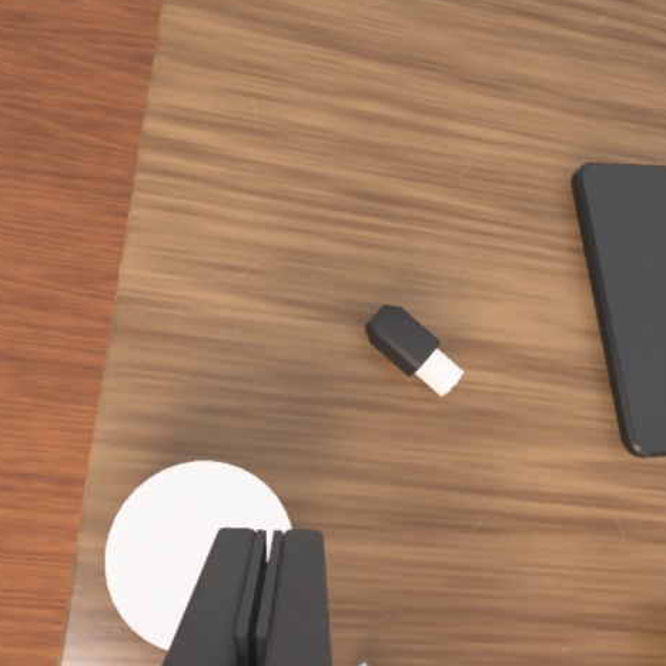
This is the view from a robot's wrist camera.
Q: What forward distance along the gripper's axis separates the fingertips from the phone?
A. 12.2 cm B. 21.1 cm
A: B
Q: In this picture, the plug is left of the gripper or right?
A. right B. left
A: A
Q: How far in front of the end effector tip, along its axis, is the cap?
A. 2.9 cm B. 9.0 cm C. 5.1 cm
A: B
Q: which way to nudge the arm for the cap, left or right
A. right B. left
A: B
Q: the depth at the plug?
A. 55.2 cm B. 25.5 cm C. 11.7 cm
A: B
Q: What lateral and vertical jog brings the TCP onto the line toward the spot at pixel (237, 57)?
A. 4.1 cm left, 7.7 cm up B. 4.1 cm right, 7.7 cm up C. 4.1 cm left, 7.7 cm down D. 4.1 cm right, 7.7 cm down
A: A
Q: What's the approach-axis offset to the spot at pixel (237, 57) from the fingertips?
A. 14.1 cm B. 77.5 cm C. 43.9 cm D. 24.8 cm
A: D
